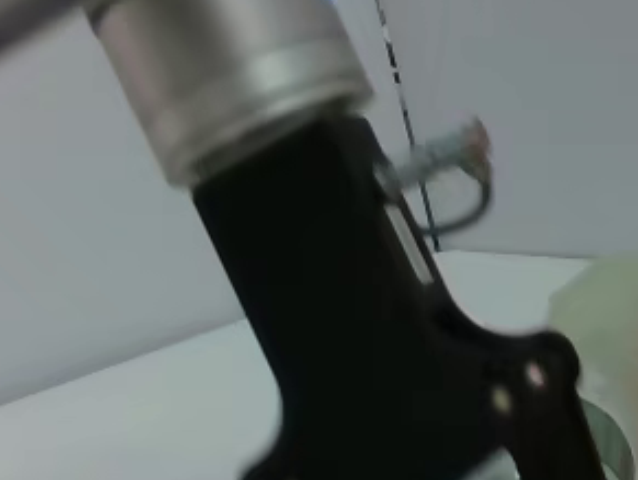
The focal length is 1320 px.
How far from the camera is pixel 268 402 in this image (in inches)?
29.50

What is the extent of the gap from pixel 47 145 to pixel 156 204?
0.282 ft

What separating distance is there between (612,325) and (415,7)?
455mm

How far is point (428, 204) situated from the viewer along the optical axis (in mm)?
1052

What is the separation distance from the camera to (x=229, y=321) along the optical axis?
0.989 m

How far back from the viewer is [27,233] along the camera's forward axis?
922mm

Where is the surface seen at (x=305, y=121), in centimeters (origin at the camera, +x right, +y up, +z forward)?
(-0.3, 2.7, 30.4)

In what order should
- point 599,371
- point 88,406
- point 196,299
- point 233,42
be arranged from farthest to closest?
point 196,299, point 88,406, point 599,371, point 233,42

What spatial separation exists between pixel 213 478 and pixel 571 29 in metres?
0.389

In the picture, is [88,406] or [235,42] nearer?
[235,42]

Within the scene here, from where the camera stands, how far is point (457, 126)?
99.3 centimetres

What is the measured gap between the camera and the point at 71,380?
0.941 meters

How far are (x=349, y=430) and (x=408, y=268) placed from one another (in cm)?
4.1

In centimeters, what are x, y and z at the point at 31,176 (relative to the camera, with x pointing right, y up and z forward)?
(-19.3, 4.3, 92.1)

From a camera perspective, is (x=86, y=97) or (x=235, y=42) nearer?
(x=235, y=42)

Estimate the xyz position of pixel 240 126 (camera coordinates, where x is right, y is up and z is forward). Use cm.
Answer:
(-1.8, 2.5, 30.0)

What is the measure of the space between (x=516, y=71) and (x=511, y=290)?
0.513ft

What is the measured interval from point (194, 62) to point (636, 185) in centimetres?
58.7

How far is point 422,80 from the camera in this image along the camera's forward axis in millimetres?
1015

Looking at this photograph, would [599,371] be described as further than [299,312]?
Yes

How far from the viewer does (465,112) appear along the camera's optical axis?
3.207ft

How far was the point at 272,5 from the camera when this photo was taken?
0.303m

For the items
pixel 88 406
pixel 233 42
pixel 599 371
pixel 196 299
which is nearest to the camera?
pixel 233 42
